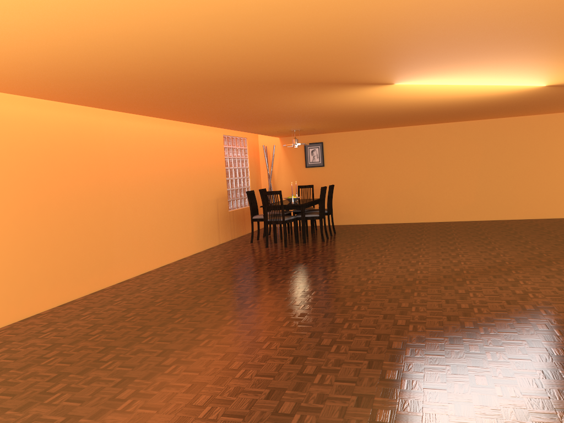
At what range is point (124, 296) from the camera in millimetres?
4519

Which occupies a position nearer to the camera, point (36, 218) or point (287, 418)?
point (287, 418)

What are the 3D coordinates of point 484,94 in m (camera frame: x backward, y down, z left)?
(-5.06, -1.21, -2.10)

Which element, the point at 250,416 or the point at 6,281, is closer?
the point at 250,416

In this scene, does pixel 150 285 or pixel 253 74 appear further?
pixel 150 285

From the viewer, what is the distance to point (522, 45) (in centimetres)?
295

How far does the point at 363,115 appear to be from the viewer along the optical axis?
6.31 metres

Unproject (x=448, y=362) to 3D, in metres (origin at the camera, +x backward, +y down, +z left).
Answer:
(-2.55, 0.79, -0.87)

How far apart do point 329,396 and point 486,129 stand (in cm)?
717

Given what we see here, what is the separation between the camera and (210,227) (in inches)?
287

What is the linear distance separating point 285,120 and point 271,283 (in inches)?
97.5

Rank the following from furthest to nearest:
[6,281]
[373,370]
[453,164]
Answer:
[453,164] → [6,281] → [373,370]

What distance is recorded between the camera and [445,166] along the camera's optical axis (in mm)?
8496

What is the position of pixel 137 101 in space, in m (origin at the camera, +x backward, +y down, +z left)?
(-4.08, -0.92, 1.21)

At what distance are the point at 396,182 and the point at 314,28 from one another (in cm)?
673

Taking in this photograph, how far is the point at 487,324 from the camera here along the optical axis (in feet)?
10.2

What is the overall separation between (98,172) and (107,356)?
246cm

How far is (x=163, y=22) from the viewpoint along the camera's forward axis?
6.85 ft

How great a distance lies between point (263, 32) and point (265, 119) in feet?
12.2

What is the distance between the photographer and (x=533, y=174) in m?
8.10

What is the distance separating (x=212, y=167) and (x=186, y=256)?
1570mm

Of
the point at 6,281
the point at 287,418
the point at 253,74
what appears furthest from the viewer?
the point at 6,281

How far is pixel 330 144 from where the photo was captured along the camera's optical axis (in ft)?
29.7
